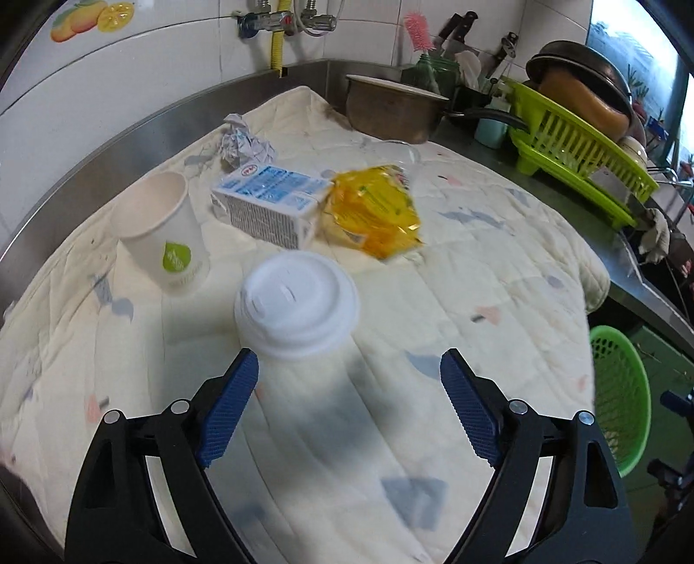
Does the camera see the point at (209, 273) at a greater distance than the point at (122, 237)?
Yes
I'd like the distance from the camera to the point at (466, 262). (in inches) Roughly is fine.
Maybe 10 in.
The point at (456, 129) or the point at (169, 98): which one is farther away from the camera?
It's the point at (456, 129).
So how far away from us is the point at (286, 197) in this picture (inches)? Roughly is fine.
The camera is 8 in from the point at (286, 197).
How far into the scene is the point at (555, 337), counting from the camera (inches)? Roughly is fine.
8 in or so.
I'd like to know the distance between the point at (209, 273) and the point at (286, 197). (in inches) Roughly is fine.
They're about 4 in apart.
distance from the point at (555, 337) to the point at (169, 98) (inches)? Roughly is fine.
19 in or so.
